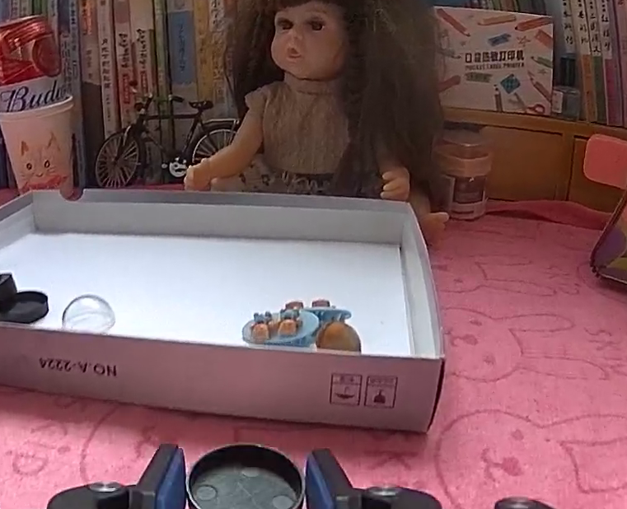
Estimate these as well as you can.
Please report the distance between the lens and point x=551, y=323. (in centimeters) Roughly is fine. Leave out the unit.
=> 35
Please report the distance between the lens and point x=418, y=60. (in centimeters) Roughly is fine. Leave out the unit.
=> 46
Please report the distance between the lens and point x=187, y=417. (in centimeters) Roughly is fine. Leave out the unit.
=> 25
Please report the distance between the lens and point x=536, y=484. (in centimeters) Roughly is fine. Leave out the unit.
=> 22
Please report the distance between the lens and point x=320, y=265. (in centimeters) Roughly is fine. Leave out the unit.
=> 41
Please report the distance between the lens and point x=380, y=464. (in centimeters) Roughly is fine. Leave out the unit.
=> 23
